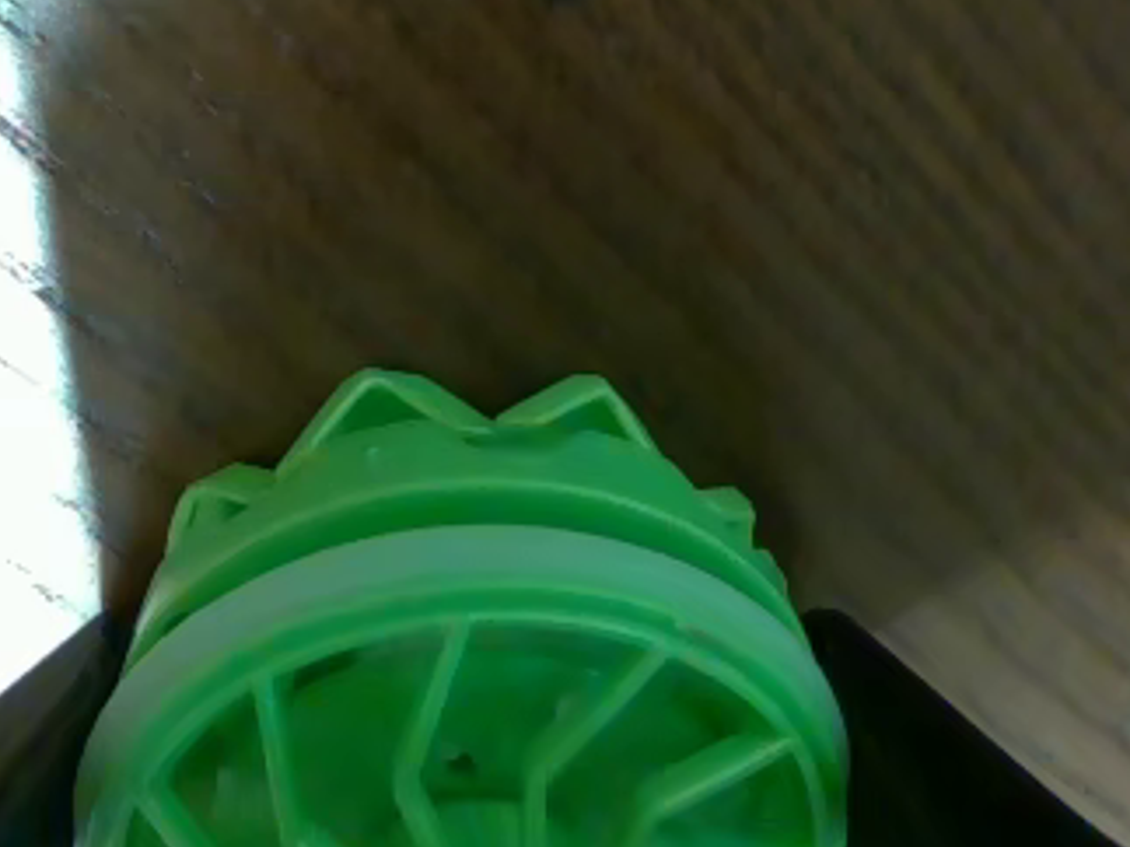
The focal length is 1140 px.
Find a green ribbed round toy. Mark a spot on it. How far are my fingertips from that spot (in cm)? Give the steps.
Where the fingertips would meet: at (437, 677), depth ≈ 9.5 cm
Green ribbed round toy: at (477, 698), depth ≈ 7.0 cm
Ahead = object depth - fingertip depth = 7.0 - 9.5 = -2.5 cm
Right of the fingertips ≈ 0.3 cm
Down from the fingertips ≈ -0.7 cm
Distance = √(ahead² + right² + down²) = √((-2.5)² + 0.3² + (-0.7)²) = 2.6 cm
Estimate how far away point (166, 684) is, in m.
0.069
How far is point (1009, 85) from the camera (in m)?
0.078
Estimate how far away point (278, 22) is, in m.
0.074
